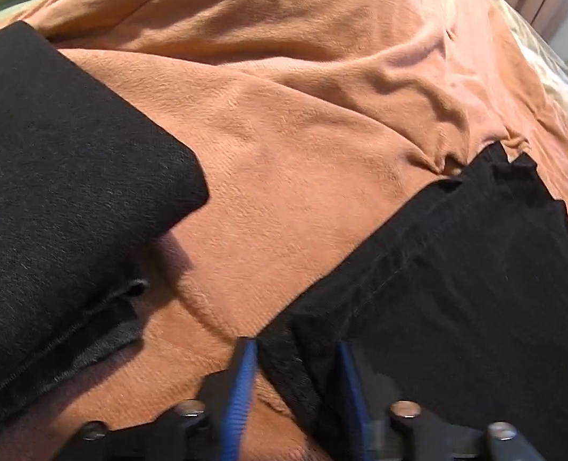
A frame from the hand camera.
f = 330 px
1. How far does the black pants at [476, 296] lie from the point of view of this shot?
5.6 inches.
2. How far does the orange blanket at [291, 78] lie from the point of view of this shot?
7.7 inches.
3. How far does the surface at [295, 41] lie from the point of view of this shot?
7.8 inches.
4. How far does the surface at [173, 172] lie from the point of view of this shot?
3.4 inches.
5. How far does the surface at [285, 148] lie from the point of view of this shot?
6.9 inches.
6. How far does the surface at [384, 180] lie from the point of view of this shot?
7.4 inches.
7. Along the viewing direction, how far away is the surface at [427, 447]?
2.1 inches.
